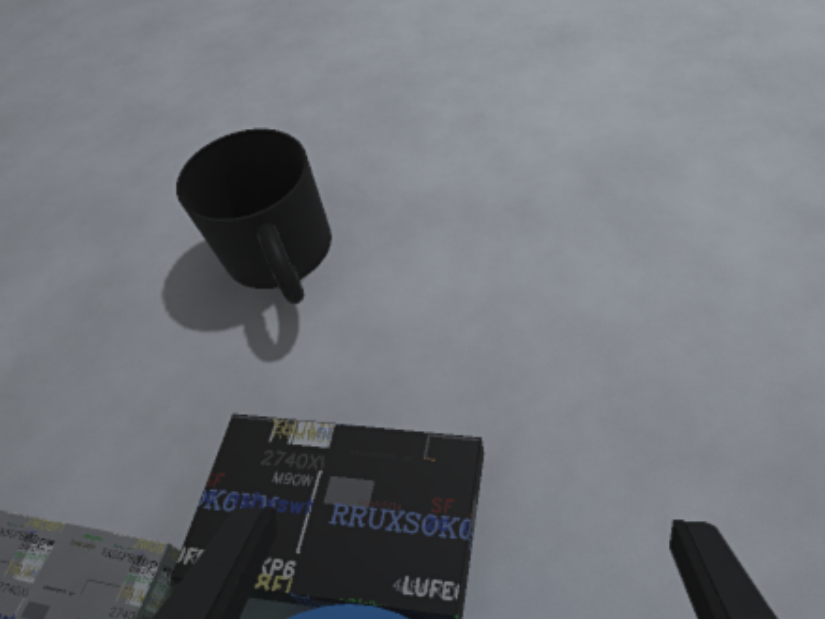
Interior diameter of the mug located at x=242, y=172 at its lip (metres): 0.067
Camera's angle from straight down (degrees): 36
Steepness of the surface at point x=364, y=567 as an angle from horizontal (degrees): 0
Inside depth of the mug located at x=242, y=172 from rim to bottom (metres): 0.055
